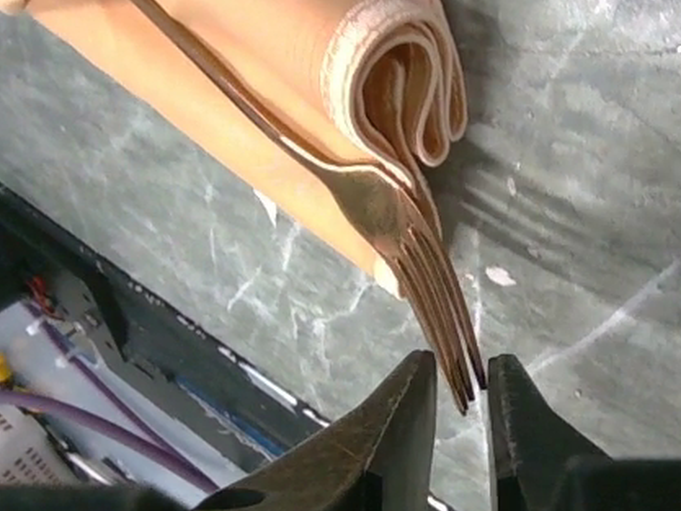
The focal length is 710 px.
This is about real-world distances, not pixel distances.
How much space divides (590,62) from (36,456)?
814mm

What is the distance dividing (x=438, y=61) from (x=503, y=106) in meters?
0.021

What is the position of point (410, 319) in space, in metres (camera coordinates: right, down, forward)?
(0.021, 0.019, 0.212)

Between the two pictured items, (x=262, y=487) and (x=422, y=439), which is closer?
(x=262, y=487)

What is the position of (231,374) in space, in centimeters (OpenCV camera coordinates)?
(-5.0, 5.6, 35.0)

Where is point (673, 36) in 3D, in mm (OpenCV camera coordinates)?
(53, -36, 107)

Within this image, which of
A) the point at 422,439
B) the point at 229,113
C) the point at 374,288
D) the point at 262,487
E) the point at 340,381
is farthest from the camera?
the point at 340,381

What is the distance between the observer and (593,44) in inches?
4.68

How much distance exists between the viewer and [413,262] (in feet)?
0.491

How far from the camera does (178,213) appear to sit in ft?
0.935

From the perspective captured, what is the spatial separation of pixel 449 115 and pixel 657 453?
100 millimetres

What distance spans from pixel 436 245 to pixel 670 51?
6.0 centimetres

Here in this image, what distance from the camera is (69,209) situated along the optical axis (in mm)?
374

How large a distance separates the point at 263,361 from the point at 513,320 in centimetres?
15.9

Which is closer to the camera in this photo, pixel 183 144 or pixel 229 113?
pixel 229 113

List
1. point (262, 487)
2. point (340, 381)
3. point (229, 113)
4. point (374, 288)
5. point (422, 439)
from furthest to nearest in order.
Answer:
point (340, 381)
point (374, 288)
point (229, 113)
point (422, 439)
point (262, 487)

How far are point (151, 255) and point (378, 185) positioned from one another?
0.207 metres

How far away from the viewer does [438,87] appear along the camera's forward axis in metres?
0.131

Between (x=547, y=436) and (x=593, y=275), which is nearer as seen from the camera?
(x=547, y=436)

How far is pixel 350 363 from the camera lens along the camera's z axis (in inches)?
10.13

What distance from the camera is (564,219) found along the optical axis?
14.6cm

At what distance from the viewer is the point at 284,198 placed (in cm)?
17.6

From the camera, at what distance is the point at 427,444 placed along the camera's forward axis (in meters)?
0.130
